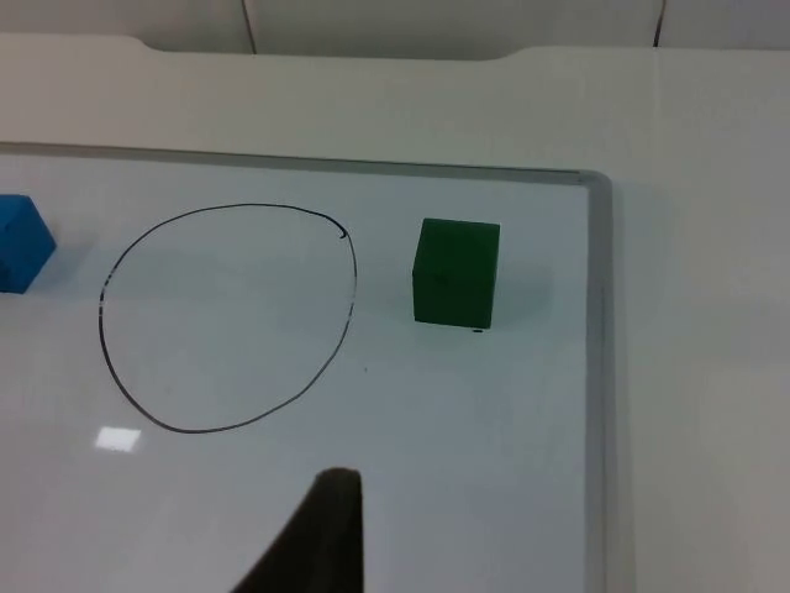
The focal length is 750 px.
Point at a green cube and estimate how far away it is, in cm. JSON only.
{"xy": [456, 274], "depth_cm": 45.1}
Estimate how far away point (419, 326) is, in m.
0.49
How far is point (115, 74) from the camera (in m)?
0.74
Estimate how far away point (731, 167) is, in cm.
58.0
